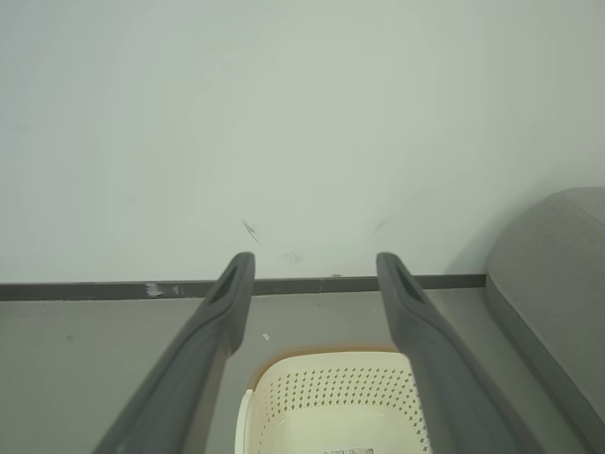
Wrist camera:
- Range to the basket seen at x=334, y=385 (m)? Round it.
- approx. 0.46 meters
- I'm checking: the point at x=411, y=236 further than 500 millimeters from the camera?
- yes
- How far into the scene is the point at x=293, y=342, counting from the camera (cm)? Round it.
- approx. 59 centimeters
